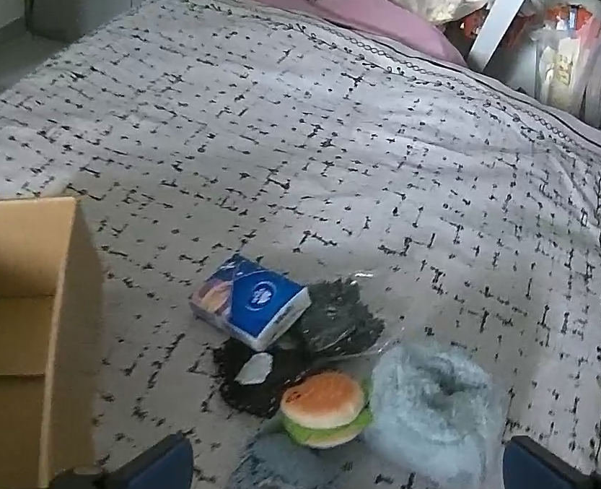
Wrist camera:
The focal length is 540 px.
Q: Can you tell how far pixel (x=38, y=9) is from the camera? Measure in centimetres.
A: 149.2 cm
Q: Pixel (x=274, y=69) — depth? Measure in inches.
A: 24.8 in
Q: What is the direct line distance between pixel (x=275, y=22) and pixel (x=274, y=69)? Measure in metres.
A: 0.128 m
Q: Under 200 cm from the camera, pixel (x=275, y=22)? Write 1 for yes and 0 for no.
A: 1
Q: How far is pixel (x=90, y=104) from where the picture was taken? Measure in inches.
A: 21.1 in
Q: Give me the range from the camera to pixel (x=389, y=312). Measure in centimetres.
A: 39.5 cm
